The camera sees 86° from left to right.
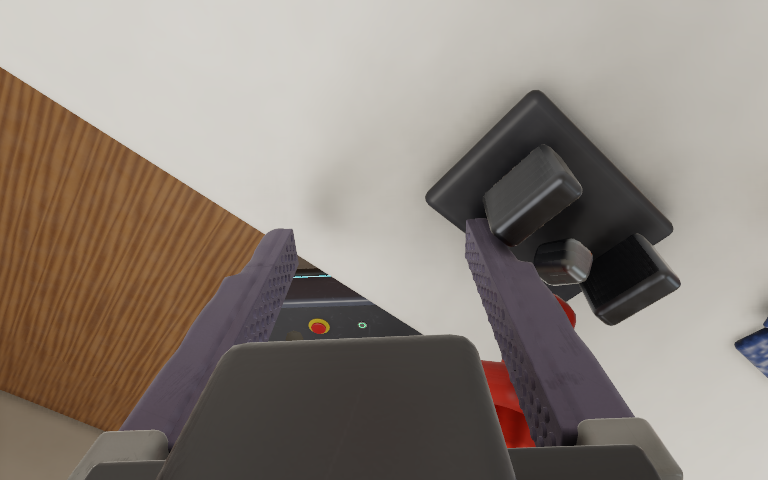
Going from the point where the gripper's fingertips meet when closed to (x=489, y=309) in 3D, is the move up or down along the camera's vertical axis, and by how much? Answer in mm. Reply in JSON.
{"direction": "down", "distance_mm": 20}

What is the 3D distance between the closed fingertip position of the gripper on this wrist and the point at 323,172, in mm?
40

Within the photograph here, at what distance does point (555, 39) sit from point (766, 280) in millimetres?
160

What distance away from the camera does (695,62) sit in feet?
0.473

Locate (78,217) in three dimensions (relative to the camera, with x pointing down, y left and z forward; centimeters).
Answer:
(-6.1, 83.0, 112.0)

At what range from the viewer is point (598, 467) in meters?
0.056

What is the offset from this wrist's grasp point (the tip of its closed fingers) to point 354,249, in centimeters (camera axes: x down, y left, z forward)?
(0.4, 1.3, 3.1)

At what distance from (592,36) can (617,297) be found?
0.302ft

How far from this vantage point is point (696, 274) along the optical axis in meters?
0.196

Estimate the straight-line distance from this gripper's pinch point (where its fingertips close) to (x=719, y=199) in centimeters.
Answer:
14.4

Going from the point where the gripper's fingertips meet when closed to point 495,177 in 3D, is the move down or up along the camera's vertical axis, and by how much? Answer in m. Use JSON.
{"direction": "up", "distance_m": 0.025}

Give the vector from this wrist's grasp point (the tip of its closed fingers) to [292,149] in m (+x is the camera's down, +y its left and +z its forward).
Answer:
(-0.039, 0.037, 0.004)

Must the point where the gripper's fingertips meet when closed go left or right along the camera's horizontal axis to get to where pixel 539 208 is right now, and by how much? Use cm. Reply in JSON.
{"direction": "right", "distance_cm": 5.0}

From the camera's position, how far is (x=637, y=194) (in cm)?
16.2

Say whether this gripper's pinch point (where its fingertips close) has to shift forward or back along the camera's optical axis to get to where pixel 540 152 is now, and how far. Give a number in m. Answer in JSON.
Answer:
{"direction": "back", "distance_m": 0.030}

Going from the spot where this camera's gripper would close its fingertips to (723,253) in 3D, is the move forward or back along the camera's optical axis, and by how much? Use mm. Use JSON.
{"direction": "forward", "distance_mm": 20}

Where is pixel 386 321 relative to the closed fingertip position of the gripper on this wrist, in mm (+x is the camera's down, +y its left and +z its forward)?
(179, -7, 739)

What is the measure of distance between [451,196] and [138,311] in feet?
4.698

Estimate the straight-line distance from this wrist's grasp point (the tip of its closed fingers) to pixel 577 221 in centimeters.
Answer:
8.2

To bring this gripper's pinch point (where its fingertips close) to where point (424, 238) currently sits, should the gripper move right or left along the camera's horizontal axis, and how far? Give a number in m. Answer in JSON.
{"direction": "right", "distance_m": 0.021}
